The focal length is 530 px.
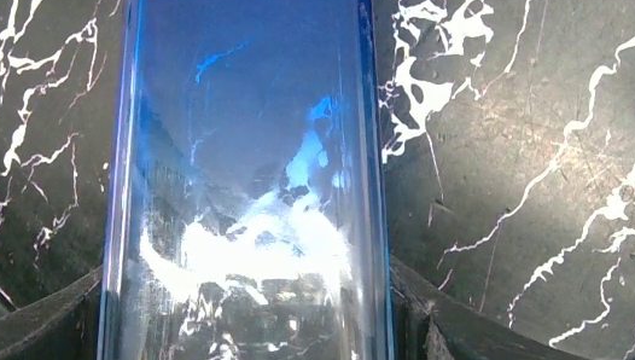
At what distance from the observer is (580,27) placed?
0.734 feet

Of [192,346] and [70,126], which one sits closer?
[192,346]

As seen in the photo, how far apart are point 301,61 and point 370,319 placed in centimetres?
5.8

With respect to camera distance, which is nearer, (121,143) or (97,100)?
(121,143)

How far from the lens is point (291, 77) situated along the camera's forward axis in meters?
0.118

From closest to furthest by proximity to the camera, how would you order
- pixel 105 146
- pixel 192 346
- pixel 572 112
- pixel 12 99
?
1. pixel 192 346
2. pixel 572 112
3. pixel 105 146
4. pixel 12 99

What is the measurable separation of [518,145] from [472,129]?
2.0cm

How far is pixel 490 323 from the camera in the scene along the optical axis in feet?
0.308

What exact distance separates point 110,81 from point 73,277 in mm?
118

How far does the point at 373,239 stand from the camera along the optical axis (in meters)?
0.110

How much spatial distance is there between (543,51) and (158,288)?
0.193 meters

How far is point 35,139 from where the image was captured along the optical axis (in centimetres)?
31.2

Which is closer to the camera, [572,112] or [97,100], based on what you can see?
[572,112]

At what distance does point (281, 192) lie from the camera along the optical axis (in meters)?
0.110

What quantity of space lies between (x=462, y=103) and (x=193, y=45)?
0.494ft

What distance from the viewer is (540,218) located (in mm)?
227

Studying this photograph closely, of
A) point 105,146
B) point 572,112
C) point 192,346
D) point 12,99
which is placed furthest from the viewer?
point 12,99

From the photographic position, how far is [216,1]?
12.1 cm

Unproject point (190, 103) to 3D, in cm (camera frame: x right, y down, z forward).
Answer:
(-2.8, -1.7, 11.4)

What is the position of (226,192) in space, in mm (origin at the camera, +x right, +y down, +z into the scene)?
(-19, 3, 110)

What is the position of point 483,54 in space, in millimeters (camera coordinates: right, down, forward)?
(72, -54, 235)

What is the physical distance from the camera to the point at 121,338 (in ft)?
0.328
